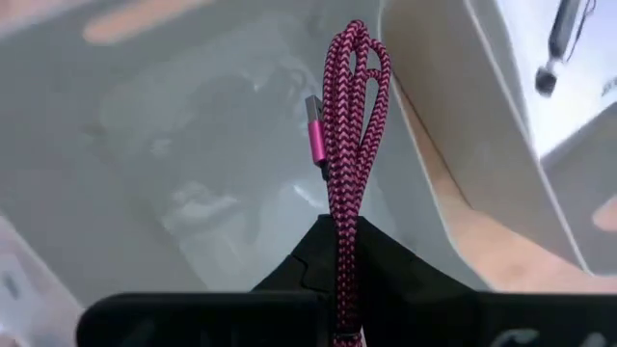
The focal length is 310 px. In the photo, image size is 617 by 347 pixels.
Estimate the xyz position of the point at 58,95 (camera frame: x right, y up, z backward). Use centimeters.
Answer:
(-11.9, 3.7, -14.8)

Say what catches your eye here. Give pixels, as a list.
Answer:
- red-and-black braided cable [344, 145]

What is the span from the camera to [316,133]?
3.96 inches

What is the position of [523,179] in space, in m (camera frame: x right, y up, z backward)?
(0.100, -0.003, -0.146)

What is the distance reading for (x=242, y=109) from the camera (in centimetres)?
17.5

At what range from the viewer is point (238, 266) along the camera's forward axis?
0.640 feet

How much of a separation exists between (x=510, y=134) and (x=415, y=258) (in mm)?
95

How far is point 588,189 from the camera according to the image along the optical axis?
0.195m

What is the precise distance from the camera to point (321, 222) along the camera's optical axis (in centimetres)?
9.7

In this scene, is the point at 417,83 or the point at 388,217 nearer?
the point at 417,83

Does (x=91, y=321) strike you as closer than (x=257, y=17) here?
Yes

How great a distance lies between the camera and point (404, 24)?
0.451 ft

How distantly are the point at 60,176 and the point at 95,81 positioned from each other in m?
0.053

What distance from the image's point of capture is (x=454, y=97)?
0.144 meters

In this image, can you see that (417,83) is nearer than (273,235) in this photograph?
Yes

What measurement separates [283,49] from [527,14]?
12.3cm

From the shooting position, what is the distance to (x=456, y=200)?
21.4cm

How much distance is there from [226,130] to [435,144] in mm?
121
